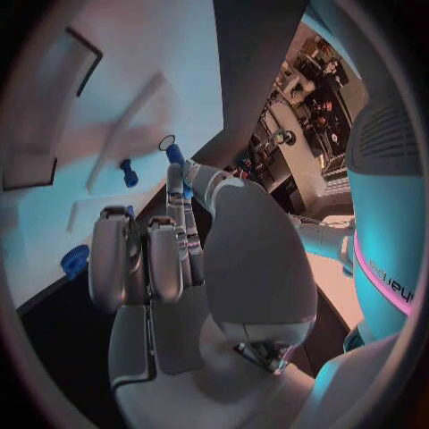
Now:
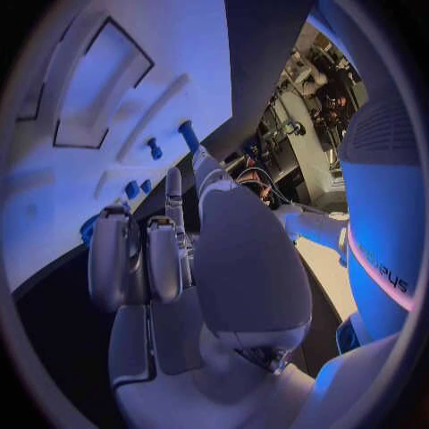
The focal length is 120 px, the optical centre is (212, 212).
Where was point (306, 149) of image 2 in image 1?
[297, 157]
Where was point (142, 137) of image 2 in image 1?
[113, 159]
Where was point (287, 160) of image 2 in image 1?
[279, 170]
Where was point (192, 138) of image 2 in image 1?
[177, 155]
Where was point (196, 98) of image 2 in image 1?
[178, 107]
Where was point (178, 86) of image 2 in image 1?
[152, 90]
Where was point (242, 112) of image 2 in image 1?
[234, 123]
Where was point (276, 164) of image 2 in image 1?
[269, 175]
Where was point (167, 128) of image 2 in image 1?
[144, 146]
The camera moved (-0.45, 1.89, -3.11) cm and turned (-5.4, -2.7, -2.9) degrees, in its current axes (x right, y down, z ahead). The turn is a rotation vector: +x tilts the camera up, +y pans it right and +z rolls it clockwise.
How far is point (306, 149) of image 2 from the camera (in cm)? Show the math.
Match in image 1: (297, 157)
Lens distortion: too large to triangulate
Estimated depth: about 198.5 cm
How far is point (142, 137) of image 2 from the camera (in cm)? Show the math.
Match in image 1: (113, 159)
Lens distortion: too large to triangulate
Estimated depth: about 11.6 cm
